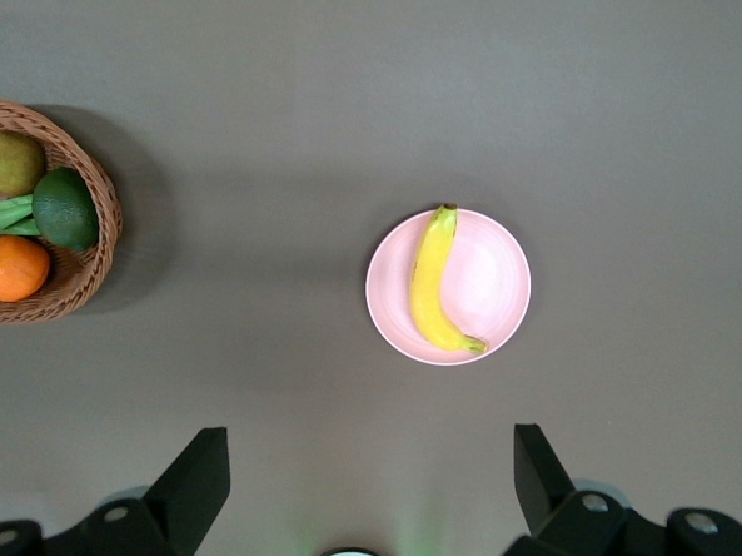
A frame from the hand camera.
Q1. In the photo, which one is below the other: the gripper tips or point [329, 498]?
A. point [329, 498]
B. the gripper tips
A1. A. point [329, 498]

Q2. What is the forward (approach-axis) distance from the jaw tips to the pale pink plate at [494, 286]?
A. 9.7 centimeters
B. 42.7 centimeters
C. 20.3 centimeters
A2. B. 42.7 centimeters

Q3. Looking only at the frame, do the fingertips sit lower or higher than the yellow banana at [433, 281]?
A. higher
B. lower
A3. B. lower

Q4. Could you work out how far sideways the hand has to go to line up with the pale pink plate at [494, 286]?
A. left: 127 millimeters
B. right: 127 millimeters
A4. B. right: 127 millimeters

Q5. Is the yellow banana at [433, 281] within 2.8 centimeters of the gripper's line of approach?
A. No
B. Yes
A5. A. No

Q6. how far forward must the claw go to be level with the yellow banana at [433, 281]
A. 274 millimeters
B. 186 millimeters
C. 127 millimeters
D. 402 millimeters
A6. D. 402 millimeters

